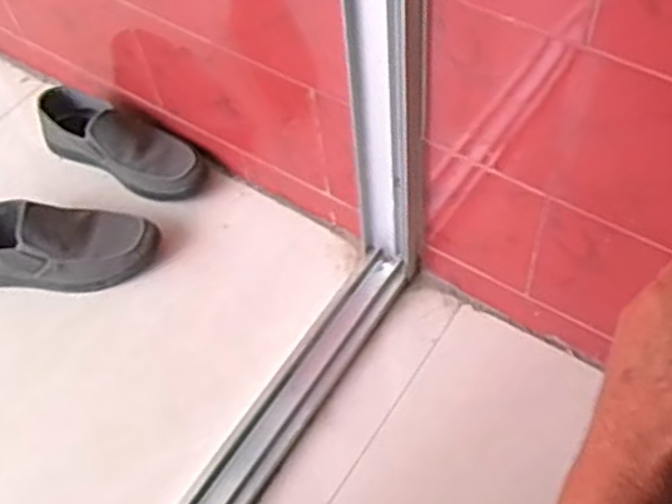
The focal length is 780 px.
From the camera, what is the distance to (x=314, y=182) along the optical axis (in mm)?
1047

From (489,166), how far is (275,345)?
1.370 ft

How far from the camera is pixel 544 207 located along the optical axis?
81.2cm

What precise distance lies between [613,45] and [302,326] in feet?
1.925

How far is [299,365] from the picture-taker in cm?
99.2

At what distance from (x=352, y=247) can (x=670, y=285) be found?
756mm

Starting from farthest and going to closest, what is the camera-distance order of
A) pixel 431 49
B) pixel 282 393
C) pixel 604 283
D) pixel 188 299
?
pixel 188 299 → pixel 282 393 → pixel 604 283 → pixel 431 49

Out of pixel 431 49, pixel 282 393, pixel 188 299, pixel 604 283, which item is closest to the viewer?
pixel 431 49

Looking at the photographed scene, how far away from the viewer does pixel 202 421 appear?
1.038 meters

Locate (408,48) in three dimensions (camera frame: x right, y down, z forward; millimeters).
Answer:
(69, -195, 729)

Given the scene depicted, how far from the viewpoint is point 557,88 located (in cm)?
68.3

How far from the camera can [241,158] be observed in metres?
1.129

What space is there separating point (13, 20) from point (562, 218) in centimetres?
91.2

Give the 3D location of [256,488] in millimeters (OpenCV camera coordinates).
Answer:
(-88, 268, 913)

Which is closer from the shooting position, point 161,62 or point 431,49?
point 431,49

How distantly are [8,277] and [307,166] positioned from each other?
1.358 feet

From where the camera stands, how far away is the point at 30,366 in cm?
104.4

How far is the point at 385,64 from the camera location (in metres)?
0.762

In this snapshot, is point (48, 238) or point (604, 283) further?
point (48, 238)

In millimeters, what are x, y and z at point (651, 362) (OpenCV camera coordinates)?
(139, 49, 334)

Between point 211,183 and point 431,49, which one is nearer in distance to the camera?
point 431,49

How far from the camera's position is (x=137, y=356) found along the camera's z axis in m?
1.052

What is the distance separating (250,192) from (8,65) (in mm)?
514
